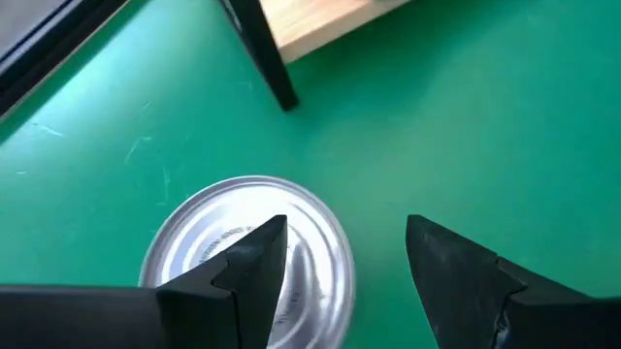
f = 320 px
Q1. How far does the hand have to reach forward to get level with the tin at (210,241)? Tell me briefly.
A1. For the fingertips to be even with the tin at (210,241), the arm must advance 16mm.

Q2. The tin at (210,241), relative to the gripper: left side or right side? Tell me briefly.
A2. The side of the gripper that the tin at (210,241) is on is the left.

